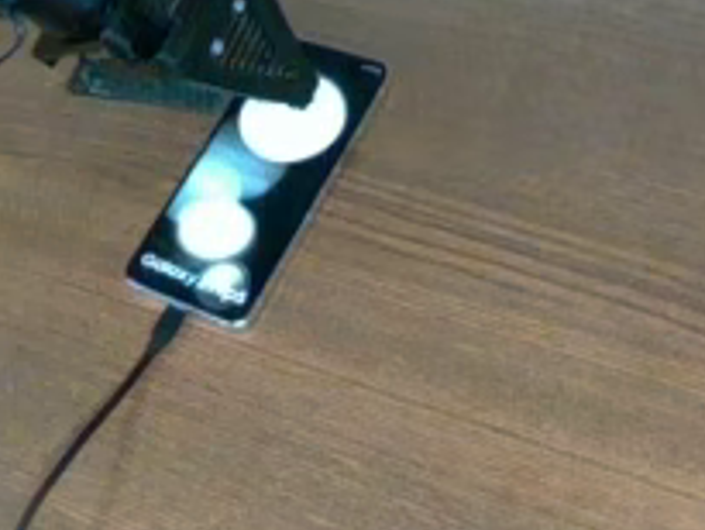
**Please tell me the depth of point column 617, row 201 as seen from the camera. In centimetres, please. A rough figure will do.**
It's about 54 centimetres away.

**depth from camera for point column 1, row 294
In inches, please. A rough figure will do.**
I'd say 22 inches.

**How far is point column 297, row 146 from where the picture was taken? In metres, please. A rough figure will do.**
Maybe 0.57 metres.

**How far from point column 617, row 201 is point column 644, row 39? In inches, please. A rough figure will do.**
Best guess: 4 inches.

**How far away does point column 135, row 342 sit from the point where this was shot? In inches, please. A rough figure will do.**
Roughly 21 inches.

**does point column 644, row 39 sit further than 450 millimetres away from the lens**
yep

